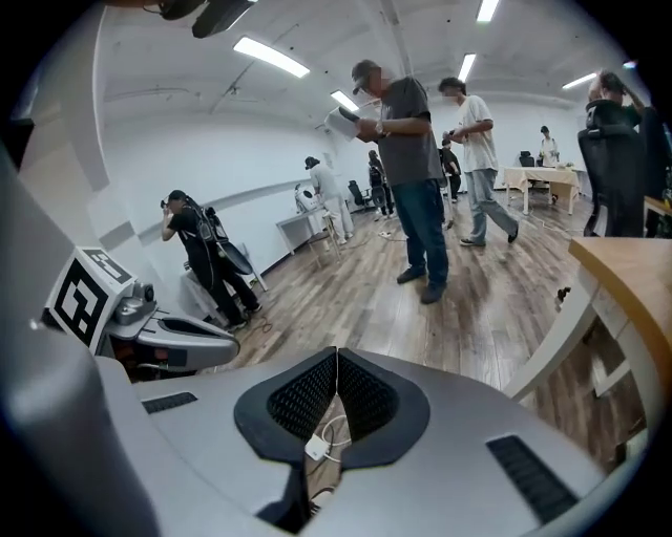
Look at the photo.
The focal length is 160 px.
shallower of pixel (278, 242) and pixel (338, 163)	pixel (278, 242)
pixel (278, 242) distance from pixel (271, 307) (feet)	5.3
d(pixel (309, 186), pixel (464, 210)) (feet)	11.3
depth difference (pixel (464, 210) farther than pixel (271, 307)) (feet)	2.7
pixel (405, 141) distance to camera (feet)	2.3
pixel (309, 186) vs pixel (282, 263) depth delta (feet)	2.0
